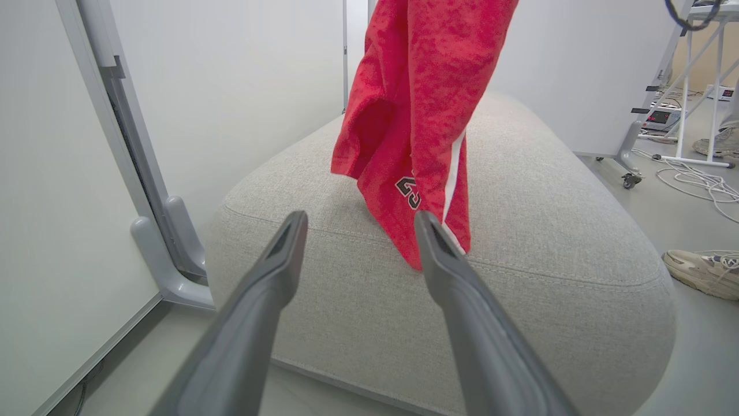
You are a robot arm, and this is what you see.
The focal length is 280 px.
Is the surface at (437,371) further away from the camera than the red garment at (421,115)? Yes or no?

Yes

Please give distance of the surface at (504,254) from the red garment at (421,115).

169 mm

Where along the depth axis is the surface at (603,160), counting from the camera?

1345 mm

Which is the more faraway one, the surface at (317,29) or the surface at (278,264)?

The surface at (317,29)

